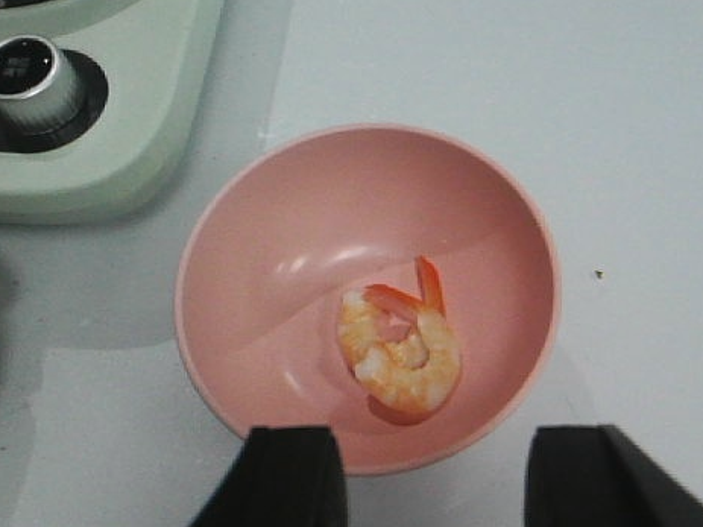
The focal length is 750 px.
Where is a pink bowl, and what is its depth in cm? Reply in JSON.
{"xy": [336, 211], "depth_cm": 31.3}
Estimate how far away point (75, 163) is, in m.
0.289
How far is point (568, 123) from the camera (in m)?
0.364
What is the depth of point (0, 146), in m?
0.292
